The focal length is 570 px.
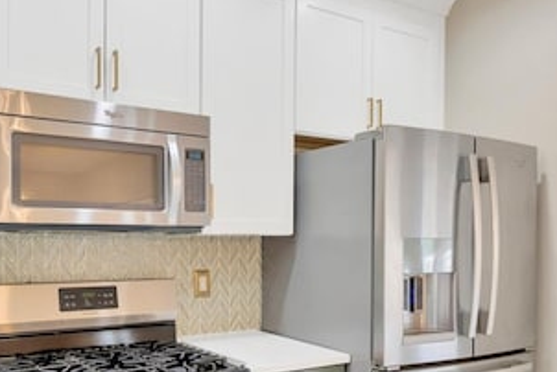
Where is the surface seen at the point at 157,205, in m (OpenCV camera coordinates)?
(-0.45, 0.07, 2.06)

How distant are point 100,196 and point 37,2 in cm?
66

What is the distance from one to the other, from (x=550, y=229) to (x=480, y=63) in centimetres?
88

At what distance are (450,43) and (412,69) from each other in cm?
31

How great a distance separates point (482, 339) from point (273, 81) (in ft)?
4.39

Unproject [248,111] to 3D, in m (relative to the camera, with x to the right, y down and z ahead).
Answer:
(-0.13, -0.30, 2.36)

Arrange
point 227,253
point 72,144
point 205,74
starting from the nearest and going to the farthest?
1. point 72,144
2. point 205,74
3. point 227,253

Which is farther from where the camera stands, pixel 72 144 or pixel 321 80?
pixel 321 80

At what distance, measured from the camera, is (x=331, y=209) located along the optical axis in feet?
7.68

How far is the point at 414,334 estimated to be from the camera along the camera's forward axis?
2154mm

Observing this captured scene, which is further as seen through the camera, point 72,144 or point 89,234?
point 89,234

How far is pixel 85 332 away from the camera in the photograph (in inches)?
84.3

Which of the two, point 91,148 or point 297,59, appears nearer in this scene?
point 91,148

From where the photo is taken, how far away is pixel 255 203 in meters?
2.36

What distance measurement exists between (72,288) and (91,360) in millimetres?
341

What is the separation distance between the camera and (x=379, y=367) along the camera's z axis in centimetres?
207

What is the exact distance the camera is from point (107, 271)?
2283mm

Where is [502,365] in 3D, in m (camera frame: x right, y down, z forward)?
(0.91, 0.74, 2.37)

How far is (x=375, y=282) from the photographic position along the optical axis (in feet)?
6.90

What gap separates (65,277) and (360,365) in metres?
1.20

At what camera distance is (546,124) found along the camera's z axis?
8.76ft

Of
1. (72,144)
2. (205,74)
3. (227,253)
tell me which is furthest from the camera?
(227,253)

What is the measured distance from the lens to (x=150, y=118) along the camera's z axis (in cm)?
205
